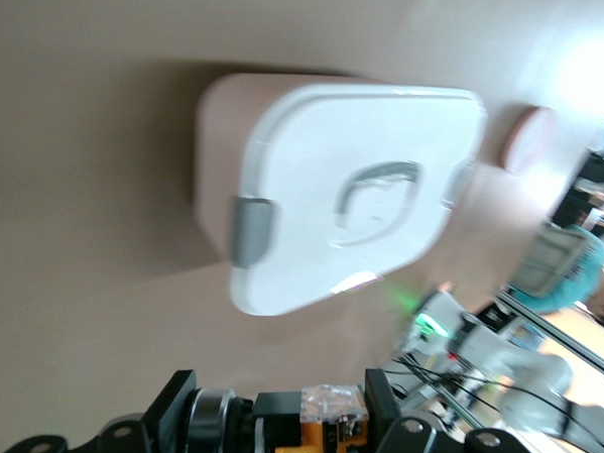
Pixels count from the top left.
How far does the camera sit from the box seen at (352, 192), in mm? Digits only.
387
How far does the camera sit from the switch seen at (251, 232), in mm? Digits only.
327
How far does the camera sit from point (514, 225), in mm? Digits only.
1321
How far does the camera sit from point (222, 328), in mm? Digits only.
620
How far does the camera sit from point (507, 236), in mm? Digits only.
1341
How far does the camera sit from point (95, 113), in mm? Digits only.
354
